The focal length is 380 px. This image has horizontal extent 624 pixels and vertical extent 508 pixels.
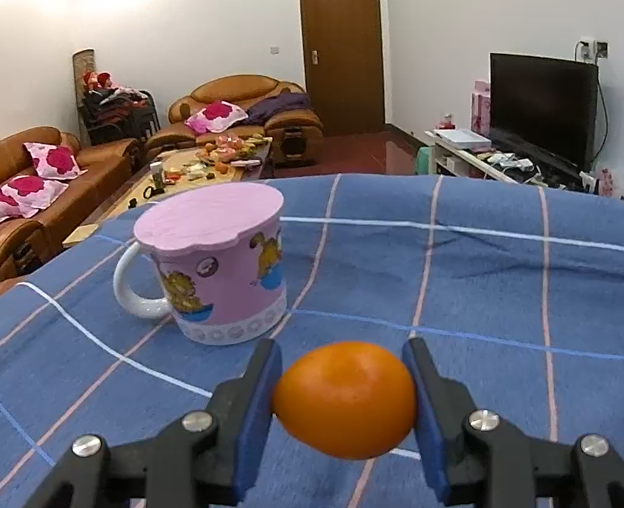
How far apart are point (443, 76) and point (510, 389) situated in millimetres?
3053

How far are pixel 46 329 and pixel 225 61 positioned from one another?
13.500ft

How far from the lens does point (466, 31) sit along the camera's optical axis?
2148 mm

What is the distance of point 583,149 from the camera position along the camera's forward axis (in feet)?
3.90

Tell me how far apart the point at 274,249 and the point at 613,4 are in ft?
5.58

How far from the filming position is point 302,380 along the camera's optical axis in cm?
9.5

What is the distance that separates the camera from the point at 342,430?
0.09 m

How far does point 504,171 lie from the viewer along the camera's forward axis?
1.50 meters

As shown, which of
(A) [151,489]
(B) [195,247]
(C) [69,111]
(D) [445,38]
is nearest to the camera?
(A) [151,489]

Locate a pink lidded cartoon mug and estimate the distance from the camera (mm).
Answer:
(221, 276), 219 mm

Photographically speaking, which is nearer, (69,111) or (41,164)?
(41,164)

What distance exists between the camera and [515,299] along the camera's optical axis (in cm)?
24.1

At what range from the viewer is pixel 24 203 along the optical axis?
1729mm

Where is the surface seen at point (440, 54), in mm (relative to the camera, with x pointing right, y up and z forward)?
(1013, 1614, 2629)

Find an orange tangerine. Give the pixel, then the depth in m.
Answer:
(345, 399), 0.089 m

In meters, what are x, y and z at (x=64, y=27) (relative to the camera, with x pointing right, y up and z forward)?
(-2.871, 2.533, 3.048)

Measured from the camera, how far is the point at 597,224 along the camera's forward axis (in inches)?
9.25

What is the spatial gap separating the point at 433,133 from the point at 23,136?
3111 millimetres

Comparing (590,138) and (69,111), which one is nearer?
(590,138)
